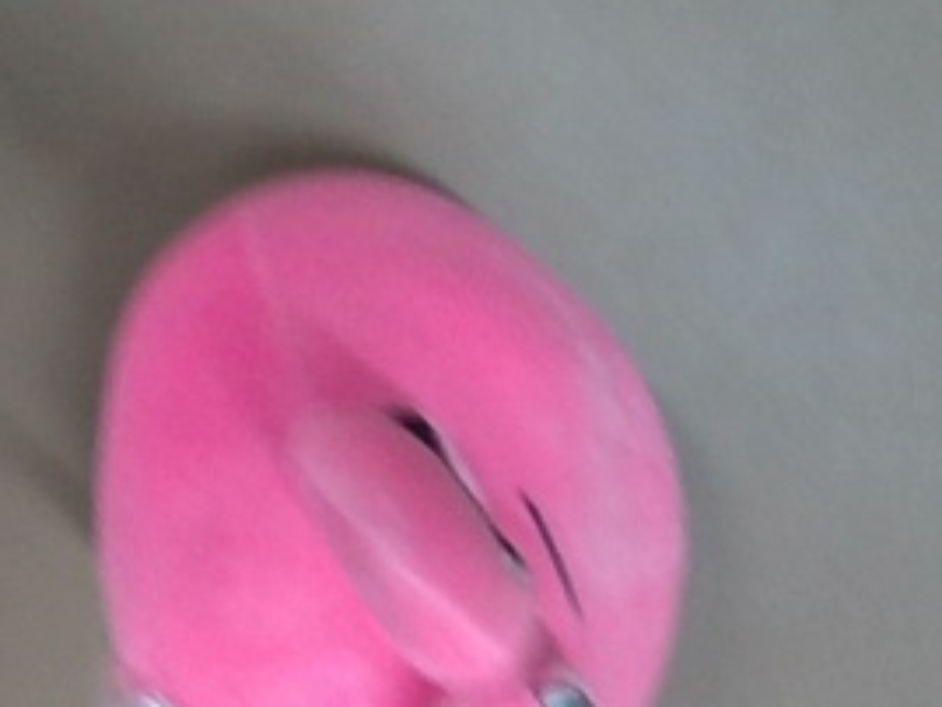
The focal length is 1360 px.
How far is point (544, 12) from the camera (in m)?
0.387
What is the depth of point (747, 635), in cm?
43.0
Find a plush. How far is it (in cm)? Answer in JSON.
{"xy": [390, 537], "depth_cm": 25.9}
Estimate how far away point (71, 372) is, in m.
0.432
